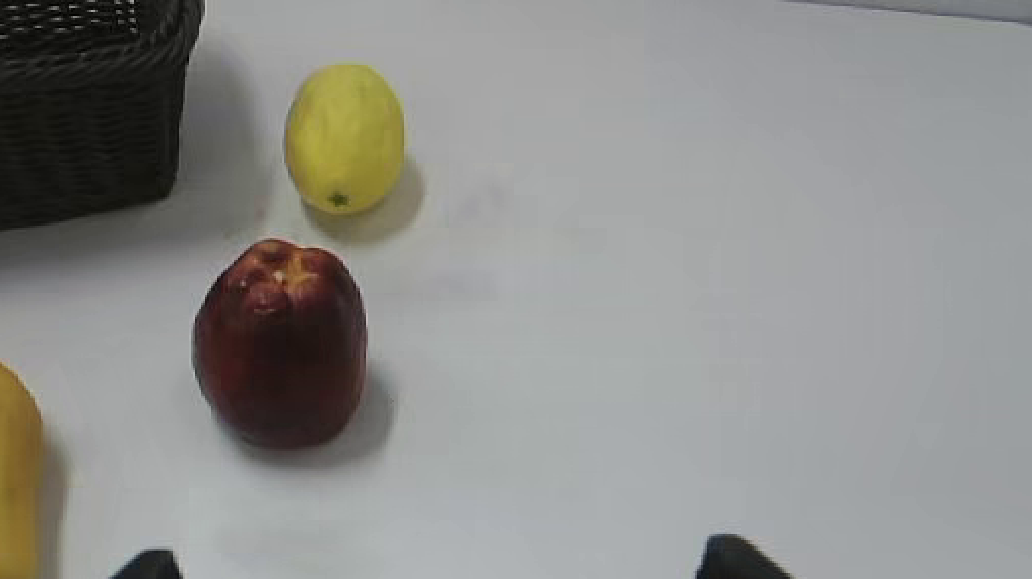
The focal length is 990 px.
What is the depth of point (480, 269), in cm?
47.6
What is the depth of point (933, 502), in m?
0.40
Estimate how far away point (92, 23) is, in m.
0.56
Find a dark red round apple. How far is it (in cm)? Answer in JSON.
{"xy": [279, 338], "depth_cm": 36.5}
